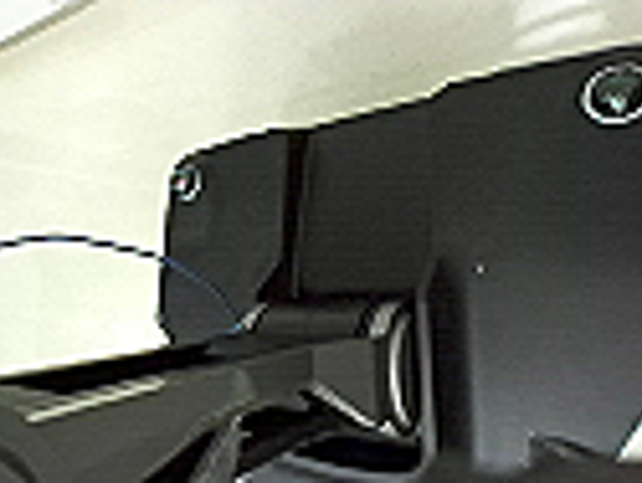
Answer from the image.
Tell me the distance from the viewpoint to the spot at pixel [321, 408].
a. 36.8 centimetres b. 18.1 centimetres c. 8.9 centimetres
a.
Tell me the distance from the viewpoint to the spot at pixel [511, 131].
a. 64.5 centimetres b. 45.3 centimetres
b.
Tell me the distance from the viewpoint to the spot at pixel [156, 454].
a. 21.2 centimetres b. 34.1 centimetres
a.
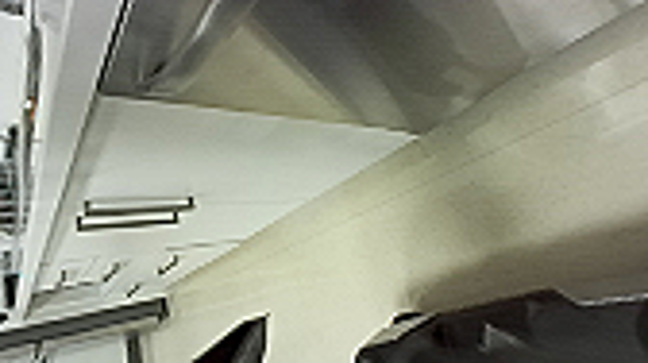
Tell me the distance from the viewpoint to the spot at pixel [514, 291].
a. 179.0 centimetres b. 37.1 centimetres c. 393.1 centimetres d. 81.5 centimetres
d.
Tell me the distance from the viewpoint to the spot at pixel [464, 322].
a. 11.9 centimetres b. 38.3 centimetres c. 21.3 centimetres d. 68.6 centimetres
d.
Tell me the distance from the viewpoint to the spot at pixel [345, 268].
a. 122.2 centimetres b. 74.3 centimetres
a.
